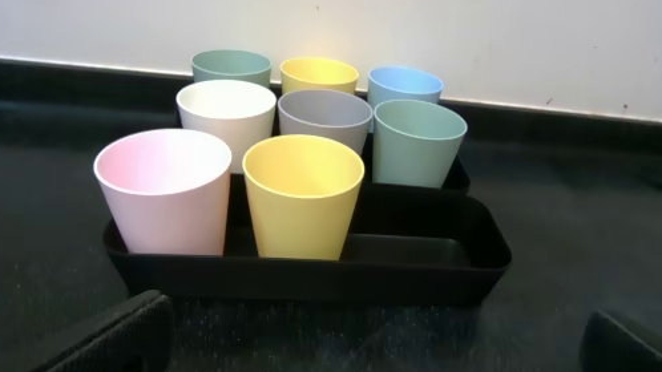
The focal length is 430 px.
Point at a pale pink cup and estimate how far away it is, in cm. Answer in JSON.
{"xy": [161, 168], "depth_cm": 29.0}
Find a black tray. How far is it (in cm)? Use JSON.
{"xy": [427, 254], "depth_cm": 35.8}
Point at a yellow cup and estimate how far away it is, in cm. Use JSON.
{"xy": [303, 170], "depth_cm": 32.0}
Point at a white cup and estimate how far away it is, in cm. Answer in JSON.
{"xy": [226, 106], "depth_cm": 38.0}
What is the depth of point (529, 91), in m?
0.549
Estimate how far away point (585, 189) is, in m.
0.498
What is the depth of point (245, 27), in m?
0.497
